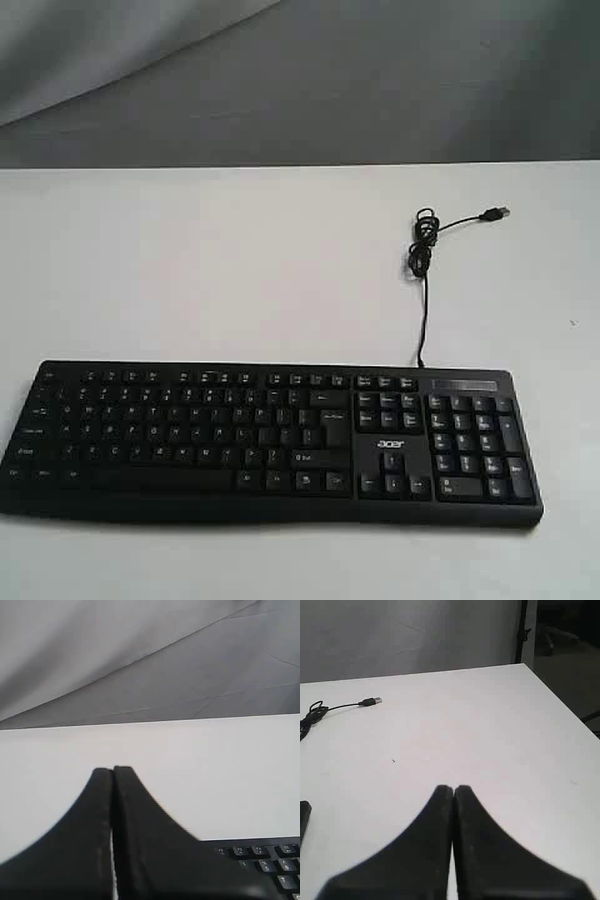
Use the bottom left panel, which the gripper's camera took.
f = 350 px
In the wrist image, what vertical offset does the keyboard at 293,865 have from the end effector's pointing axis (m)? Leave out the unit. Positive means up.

-0.099

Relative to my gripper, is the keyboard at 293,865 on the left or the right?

right

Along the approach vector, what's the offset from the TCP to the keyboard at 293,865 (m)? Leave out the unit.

0.077

